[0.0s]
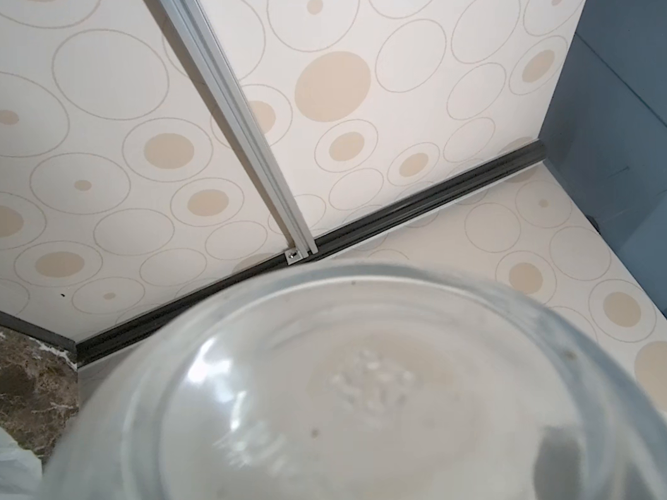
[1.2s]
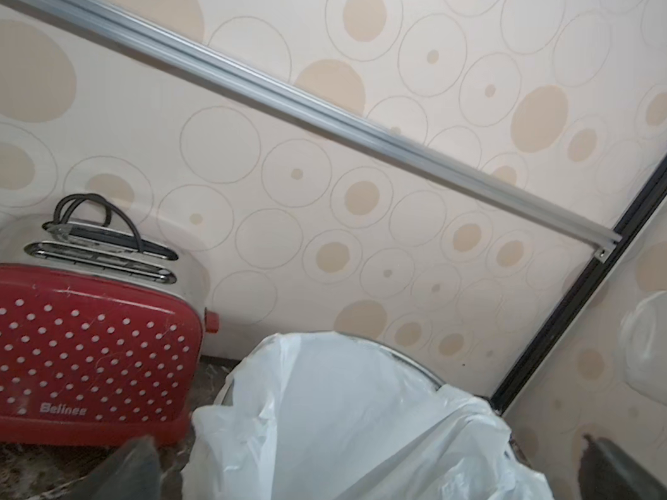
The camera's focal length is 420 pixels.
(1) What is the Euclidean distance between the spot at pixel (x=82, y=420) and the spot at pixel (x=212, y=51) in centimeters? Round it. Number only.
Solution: 42
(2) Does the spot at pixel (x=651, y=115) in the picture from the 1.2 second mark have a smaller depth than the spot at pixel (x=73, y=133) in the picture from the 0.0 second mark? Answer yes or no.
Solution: No
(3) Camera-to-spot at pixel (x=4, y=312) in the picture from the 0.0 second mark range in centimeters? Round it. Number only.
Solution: 67
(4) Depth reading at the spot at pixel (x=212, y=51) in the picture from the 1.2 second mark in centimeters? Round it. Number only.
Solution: 50
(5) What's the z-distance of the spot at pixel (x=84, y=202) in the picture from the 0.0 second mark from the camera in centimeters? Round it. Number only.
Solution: 57
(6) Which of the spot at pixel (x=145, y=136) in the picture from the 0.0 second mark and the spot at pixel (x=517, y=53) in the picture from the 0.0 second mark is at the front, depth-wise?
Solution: spot at pixel (x=145, y=136) in the picture from the 0.0 second mark
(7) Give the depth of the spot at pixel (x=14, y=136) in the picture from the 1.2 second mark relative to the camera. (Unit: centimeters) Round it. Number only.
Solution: 53
